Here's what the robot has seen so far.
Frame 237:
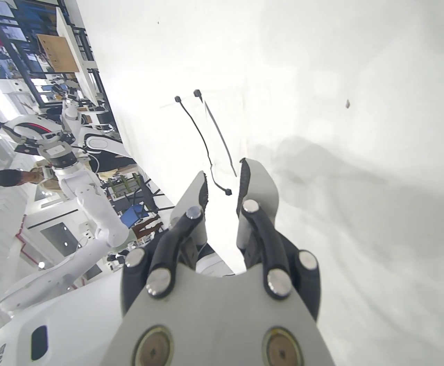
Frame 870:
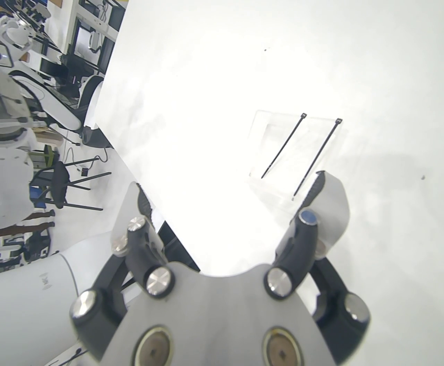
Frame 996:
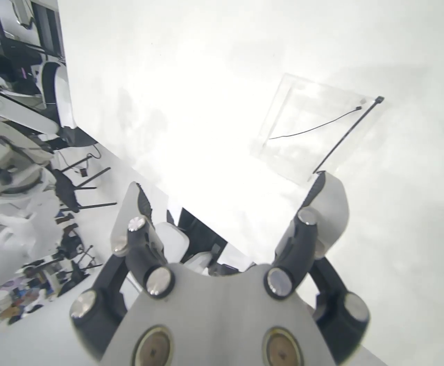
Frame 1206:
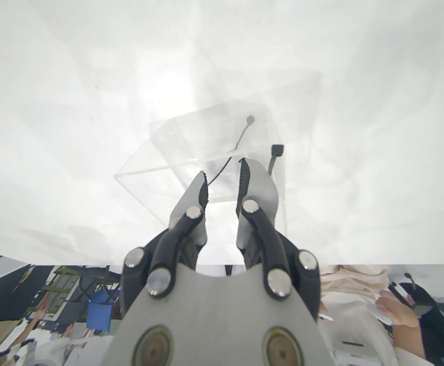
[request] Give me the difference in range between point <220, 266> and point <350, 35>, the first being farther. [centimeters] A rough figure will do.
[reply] 46cm
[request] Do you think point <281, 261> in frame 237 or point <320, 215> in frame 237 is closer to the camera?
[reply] Point <281, 261> in frame 237
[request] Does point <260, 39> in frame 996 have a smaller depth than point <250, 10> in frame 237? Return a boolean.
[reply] False
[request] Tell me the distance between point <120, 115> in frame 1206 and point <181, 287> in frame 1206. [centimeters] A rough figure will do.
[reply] 11cm
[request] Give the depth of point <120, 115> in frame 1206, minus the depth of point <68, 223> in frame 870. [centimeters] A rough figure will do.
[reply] -296cm
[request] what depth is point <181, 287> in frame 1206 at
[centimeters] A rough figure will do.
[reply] 6cm
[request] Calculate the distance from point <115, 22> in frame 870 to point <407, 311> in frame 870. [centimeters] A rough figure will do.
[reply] 273cm
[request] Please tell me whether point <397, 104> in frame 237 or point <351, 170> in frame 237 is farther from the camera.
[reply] Point <351, 170> in frame 237
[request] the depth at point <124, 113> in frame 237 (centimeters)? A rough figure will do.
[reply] 49cm
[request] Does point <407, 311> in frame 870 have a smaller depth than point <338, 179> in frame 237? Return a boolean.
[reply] False
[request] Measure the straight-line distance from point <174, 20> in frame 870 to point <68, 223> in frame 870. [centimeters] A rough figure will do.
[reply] 428cm
